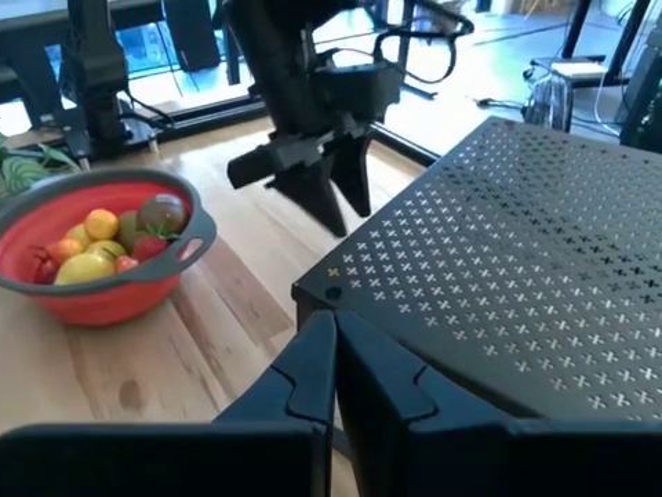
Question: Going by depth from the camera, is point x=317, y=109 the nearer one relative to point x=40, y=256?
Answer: Yes.

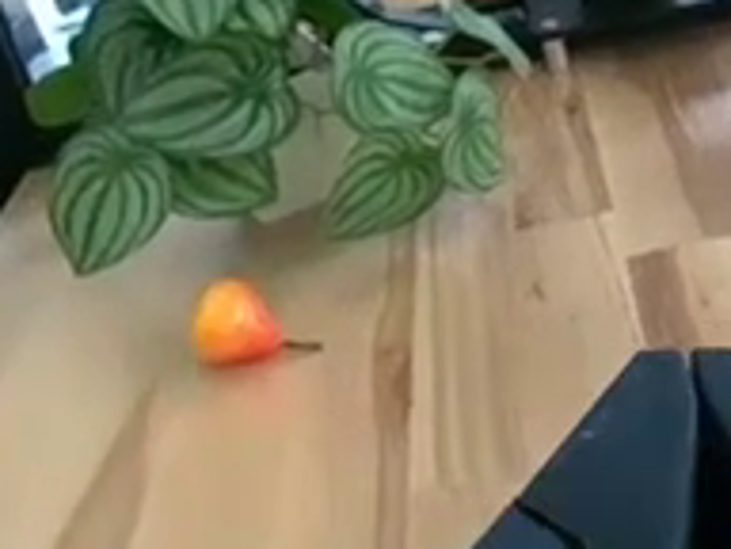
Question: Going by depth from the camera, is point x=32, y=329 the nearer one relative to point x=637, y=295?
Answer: No.

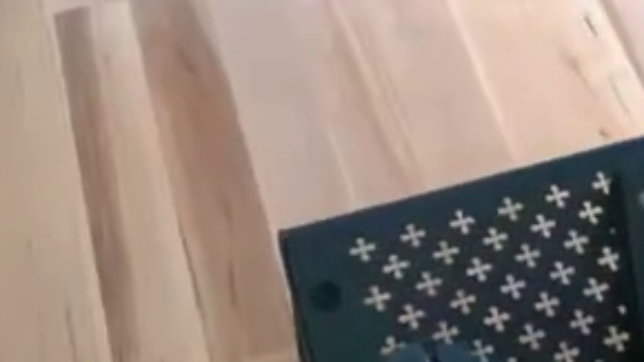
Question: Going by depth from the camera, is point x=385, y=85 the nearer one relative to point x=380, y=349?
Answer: No.

